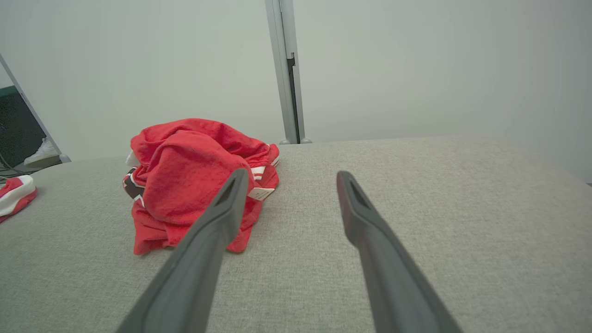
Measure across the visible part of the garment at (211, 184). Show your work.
Physical span ~ 16.3 cm
Endpoints: (124, 187), (277, 183)
Apparent span = sqrt((277 - 124)**2 + (187 - 183)**2) = 153 px
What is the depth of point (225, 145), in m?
0.259
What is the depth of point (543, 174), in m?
0.276
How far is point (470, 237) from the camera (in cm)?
20.7
